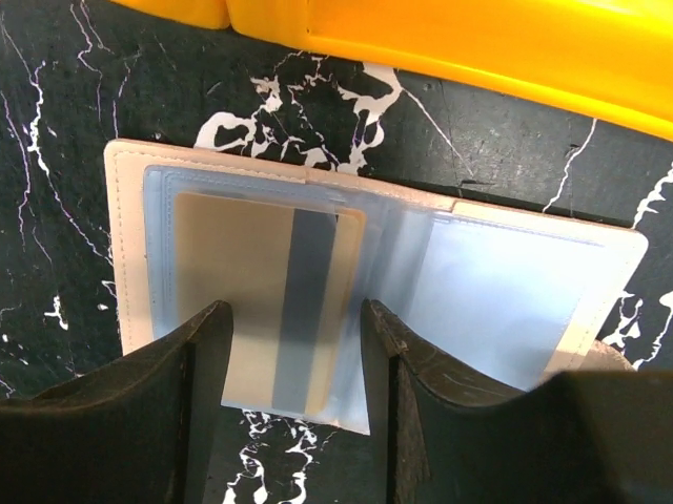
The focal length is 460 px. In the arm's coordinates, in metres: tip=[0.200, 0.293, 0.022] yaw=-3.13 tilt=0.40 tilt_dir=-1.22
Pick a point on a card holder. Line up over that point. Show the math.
Card holder: at (292, 240)
Spot straight below the gripper: (296, 300)
Error right in the image ≈ -0.001 m
Error up in the image ≈ 0.023 m
Image right, in the arm's axes = (cos(yaw), sin(yaw)) = (cos(-3.13), sin(-3.13)) = (-1.000, -0.012)
Image up, in the arm's axes = (-sin(yaw), cos(yaw)) = (0.012, -1.000)
Move = error right * image right + error up * image up = -0.001 * (-1.000, -0.012) + 0.023 * (0.012, -1.000) = (0.001, -0.023) m
Goal = tip + move = (0.200, 0.293) + (0.001, -0.023) = (0.201, 0.270) m
Distance to move = sqrt(0.001^2 + (-0.023)^2) = 0.023 m
Lined up already (within 0.02 m)? 0.023 >= 0.02, so no
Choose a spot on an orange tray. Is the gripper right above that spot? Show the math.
Orange tray: at (646, 63)
Spot straight below the gripper: (296, 300)
Error right in the image ≈ 0.068 m
Error up in the image ≈ 0.079 m
Image right, in the arm's axes = (cos(yaw), sin(yaw)) = (cos(-3.13), sin(-3.13)) = (-1.000, -0.012)
Image up, in the arm's axes = (-sin(yaw), cos(yaw)) = (0.012, -1.000)
Move = error right * image right + error up * image up = 0.068 * (-1.000, -0.012) + 0.079 * (0.012, -1.000) = (-0.067, -0.080) m
Goal = tip + move = (0.200, 0.293) + (-0.067, -0.080) = (0.133, 0.213) m
Distance to move = sqrt((-0.067)^2 + (-0.080)^2) = 0.104 m
Lined up (within 0.02 m)? 0.104 >= 0.02, so no
